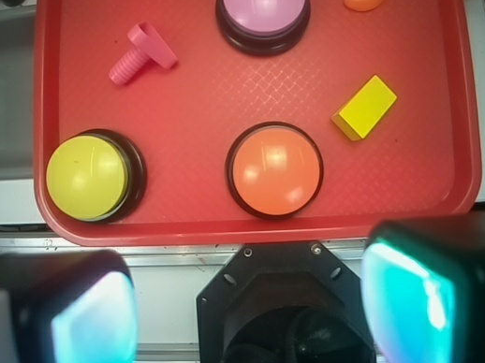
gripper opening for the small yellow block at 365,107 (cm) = 3.1
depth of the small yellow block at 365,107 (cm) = 26.9
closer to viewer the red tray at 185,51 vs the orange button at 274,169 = orange button
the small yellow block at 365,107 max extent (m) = 0.059
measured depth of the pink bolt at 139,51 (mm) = 268
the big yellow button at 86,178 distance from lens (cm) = 24.7
